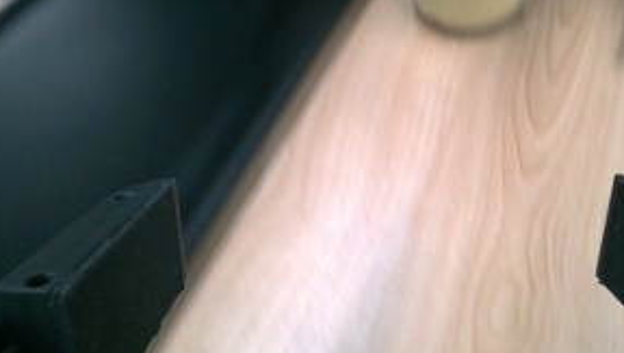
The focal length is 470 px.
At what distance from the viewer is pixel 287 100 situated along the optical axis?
297 millimetres

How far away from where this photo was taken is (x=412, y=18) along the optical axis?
0.340 metres

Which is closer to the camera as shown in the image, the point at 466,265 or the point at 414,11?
the point at 466,265

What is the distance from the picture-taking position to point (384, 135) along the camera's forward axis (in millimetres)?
284

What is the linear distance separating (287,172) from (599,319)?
17.6cm

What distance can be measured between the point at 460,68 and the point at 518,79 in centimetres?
3.9

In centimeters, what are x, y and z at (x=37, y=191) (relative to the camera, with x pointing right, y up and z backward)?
(-15.3, -0.8, -27.1)

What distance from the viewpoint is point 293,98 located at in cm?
30.2

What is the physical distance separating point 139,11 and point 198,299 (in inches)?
9.03

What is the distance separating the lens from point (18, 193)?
10.68 inches

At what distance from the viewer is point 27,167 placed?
0.281 metres

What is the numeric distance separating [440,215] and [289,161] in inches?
3.61

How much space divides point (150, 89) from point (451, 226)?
206 millimetres

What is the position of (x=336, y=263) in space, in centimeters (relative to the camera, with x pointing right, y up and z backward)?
(1.3, -4.4, -24.1)

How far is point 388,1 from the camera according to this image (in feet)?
1.157

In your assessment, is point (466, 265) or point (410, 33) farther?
point (410, 33)

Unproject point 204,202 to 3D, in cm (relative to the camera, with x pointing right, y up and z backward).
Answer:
(-5.8, -1.4, -26.0)

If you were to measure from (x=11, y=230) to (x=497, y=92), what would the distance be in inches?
11.63

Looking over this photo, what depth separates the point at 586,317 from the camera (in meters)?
0.217

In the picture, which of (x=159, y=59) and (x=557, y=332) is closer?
(x=557, y=332)

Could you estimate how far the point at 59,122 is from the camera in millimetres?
298
